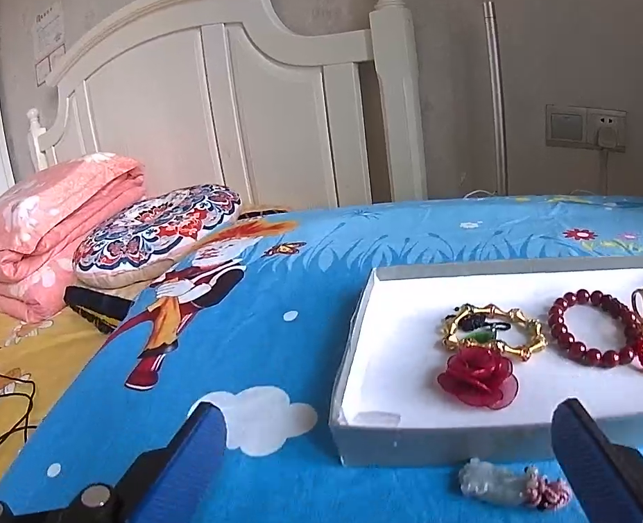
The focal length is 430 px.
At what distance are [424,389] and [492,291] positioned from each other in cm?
11.0

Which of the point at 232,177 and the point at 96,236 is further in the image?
the point at 232,177

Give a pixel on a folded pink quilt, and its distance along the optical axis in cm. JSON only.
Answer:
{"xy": [36, 236], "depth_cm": 85.6}

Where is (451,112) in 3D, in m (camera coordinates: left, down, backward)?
(-0.265, -0.318, -0.835)

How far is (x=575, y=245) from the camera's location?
0.380 meters

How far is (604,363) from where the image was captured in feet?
0.708

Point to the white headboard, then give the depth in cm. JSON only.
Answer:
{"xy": [223, 83], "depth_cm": 98.3}

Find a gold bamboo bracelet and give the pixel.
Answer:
(494, 327)

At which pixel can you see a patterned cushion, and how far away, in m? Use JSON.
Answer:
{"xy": [158, 234], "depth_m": 0.717}

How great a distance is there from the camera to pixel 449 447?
0.181 m

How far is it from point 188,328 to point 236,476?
0.599 feet

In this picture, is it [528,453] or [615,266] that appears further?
[615,266]

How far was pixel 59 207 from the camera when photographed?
93.7 centimetres

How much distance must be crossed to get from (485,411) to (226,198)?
72.0cm

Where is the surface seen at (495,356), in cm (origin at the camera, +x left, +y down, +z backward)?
(-9.9, 5.4, -22.6)

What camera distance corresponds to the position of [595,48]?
2.111 ft

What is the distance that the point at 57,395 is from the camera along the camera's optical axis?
1.925ft

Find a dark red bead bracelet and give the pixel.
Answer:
(596,327)

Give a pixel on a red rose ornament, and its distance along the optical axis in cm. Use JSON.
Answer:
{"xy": [478, 379], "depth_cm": 21.7}

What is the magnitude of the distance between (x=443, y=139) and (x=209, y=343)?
711mm

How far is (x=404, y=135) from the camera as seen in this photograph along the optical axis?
0.833 m

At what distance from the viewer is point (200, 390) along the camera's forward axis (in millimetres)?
285

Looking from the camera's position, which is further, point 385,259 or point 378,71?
point 378,71
